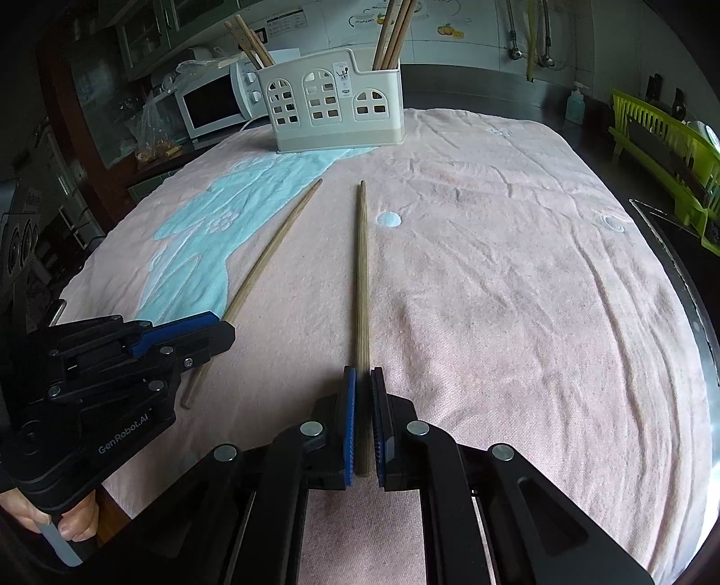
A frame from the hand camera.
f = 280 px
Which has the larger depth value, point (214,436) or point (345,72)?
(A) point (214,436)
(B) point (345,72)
B

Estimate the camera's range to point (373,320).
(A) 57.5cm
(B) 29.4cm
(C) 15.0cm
C

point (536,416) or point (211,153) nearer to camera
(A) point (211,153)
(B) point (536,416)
B

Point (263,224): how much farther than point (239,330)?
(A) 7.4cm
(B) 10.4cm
A

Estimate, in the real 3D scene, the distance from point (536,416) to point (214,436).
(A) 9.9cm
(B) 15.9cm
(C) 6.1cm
B

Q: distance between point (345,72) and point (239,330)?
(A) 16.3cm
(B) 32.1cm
B

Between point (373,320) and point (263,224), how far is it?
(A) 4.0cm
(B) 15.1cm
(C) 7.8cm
B

